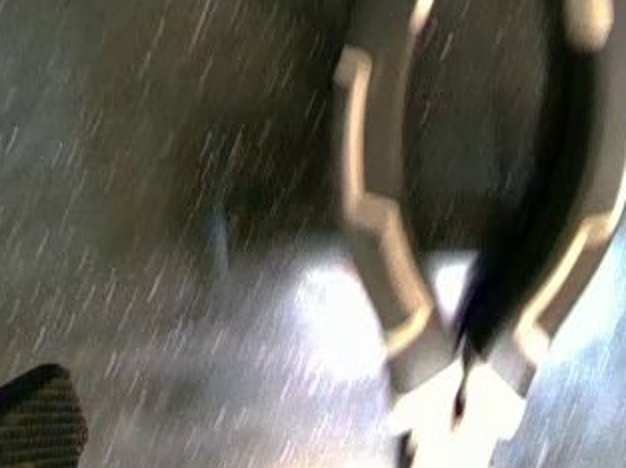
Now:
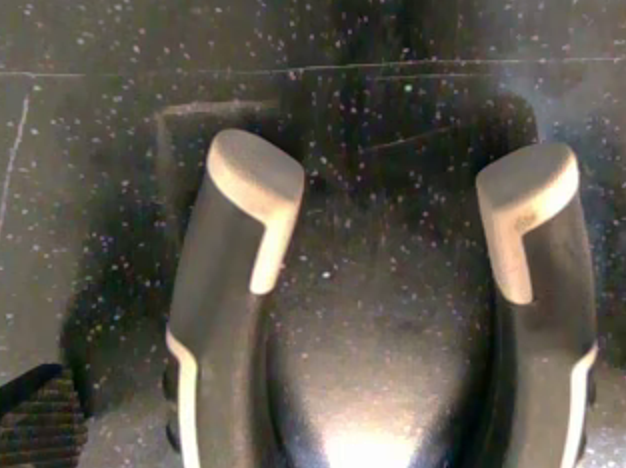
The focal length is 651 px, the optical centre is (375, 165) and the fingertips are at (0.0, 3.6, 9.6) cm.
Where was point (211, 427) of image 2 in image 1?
[374, 115]
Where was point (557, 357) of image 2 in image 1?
out of view
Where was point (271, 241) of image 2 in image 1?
out of view
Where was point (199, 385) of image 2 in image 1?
[371, 79]
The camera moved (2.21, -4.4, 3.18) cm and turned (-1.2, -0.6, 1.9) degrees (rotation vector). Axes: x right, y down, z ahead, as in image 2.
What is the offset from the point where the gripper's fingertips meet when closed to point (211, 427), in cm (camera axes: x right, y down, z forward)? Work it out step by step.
Same point in image 1: (374, 115)
Lens distortion: small
Without the rotation = (374, 115) rotated by (1.2, 0.6, -1.9) degrees = (379, 101)
Shift in y = 101 - 427 = -326 px
Pixels from centre = 101 - 165 = -64 px
Depth = (focal length · move down - pixels from centre · move ahead) / shift = (651 · (-4.4) - (-64) · 3.18) / (-326) = (-2864.4 - (-203.52)) / (-326) = -2660.88 / (-326) = 8.2 cm
Right of the camera = (x - centre x) · depth / focal length = (211 - 375) · 8.2 / 651 = -2.1 cm
Down from the camera = (y - centre y) · depth / focal length = (427 - 165) · 8.2 / 651 = 3.3 cm
Offset = (right, down, depth) - fingertips = (-2.1, 3.3, 8.2) - (0.0, 3.6, 9.6) = (-2.1, -0.3, -1.4) cm
Is that point where the fingertips would close? maybe
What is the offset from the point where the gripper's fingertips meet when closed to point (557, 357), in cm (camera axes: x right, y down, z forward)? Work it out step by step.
Same point in image 1: out of view, so can't triangulate
Depth by eye ≈ 8.2 cm
Right of the camera = (x - centre x) · depth / focal length = (557 - 375) · 8.2 / 651 = 2.3 cm
Down from the camera = (y - centre y) · depth / focal length = (357 - 165) · 8.2 / 651 = 2.4 cm
Offset = (right, down, depth) - fingertips = (2.3, 2.4, 8.2) - (0.0, 3.6, 9.6) = (2.3, -1.2, -1.4) cm
Is that point where the fingertips would close? maybe
